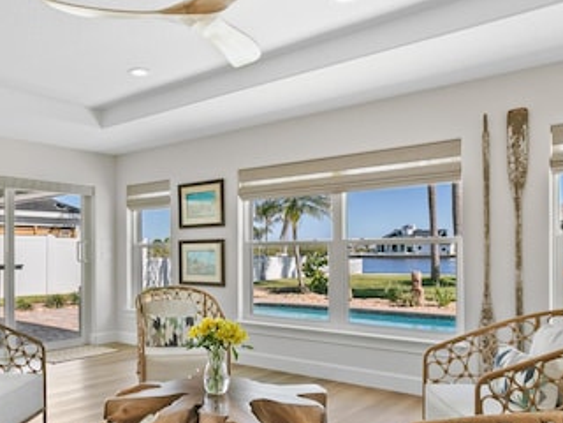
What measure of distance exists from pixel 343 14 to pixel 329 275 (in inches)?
95.9

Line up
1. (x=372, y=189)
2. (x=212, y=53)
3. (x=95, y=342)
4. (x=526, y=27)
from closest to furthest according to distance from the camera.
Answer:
(x=526, y=27)
(x=212, y=53)
(x=372, y=189)
(x=95, y=342)

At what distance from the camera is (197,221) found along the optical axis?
5.99 meters

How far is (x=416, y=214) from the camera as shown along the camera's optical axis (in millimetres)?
4834

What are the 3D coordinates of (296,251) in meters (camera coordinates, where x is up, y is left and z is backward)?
(-0.42, -0.12, -5.46)

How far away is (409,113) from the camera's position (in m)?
4.75

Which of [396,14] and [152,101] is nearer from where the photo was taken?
[396,14]

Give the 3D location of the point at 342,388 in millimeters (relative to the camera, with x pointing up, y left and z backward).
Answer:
(-1543, -507, -4619)

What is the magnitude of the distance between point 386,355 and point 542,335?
197cm

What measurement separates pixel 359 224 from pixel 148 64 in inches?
93.1

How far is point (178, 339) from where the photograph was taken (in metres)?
4.50

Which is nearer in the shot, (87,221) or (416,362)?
(416,362)

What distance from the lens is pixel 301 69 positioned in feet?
13.5

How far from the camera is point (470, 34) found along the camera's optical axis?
3.56m

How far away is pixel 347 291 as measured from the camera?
16.8ft

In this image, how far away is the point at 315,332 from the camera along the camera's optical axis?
16.7 feet

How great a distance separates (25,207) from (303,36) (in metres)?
3.79

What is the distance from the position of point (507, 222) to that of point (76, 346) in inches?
190

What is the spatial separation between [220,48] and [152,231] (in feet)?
13.3

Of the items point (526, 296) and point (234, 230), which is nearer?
point (526, 296)

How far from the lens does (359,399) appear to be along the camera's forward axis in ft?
14.1

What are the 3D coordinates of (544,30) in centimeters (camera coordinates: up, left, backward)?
(105, -152, -357)

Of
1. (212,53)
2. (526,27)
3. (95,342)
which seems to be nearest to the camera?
(526,27)
